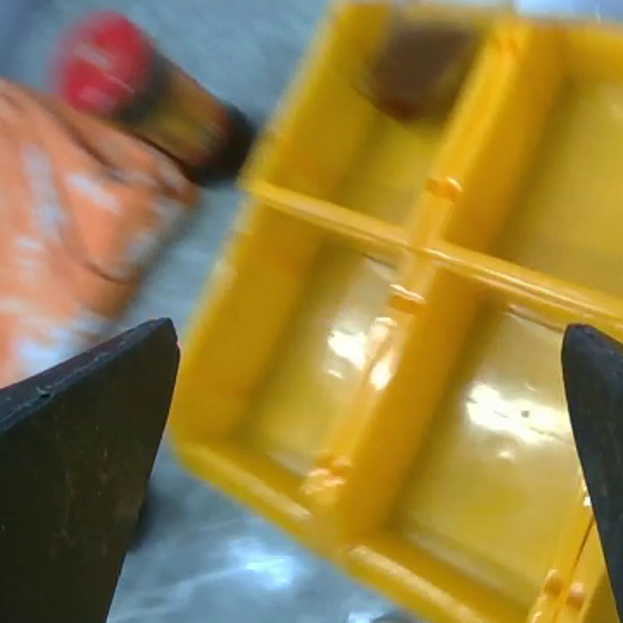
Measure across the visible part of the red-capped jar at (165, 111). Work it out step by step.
Actual span ≈ 14.0 cm
Edges: (66, 37), (239, 167)
Apparent span = √((239 − 66)² + (167 − 37)²) = 216 px
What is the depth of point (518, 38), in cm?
36.2
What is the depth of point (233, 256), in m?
0.40
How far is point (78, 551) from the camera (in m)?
0.10
